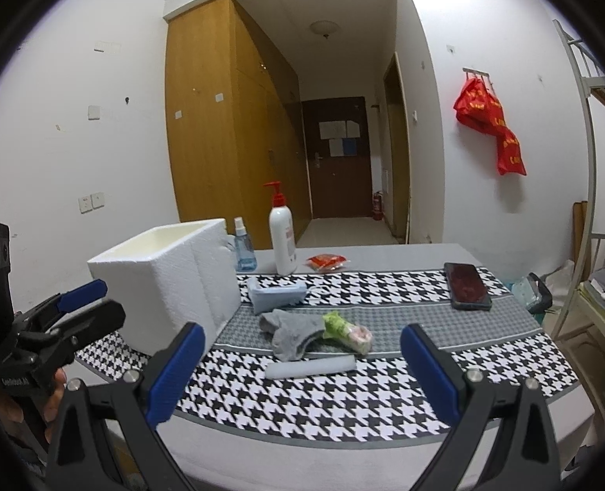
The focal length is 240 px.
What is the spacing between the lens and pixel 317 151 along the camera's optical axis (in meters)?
3.784

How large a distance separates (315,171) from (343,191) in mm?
584

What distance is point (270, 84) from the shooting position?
6.763ft

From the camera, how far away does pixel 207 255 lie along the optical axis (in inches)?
12.71

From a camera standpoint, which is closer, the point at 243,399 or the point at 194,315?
the point at 243,399

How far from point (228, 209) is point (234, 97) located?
2.650 feet

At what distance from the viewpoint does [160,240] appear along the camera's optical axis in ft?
1.296

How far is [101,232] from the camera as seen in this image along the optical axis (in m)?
0.987

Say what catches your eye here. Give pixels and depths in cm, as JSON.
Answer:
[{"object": "small blue spray bottle", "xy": [243, 250], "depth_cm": 55.4}, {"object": "white pump bottle", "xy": [282, 237], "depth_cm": 49.3}, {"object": "white foam box", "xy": [173, 291], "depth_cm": 24.5}, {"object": "folded light-blue cloth", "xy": [276, 295], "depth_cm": 38.4}, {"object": "grey sock", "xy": [294, 332], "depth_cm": 29.8}, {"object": "pale rolled cloth", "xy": [311, 368], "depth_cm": 25.7}]

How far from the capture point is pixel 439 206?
4.336ft

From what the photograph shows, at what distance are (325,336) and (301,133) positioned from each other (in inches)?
149.72

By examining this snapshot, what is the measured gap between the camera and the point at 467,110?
0.912 metres

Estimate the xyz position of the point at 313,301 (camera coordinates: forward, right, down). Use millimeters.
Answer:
(416, 19, 99)

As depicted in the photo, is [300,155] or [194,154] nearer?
[194,154]

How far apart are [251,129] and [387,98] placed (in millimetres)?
1769

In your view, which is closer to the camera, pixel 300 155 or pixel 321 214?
pixel 300 155

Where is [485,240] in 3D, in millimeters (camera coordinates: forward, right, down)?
(1221, 1181, -51)

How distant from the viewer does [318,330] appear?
0.288 meters
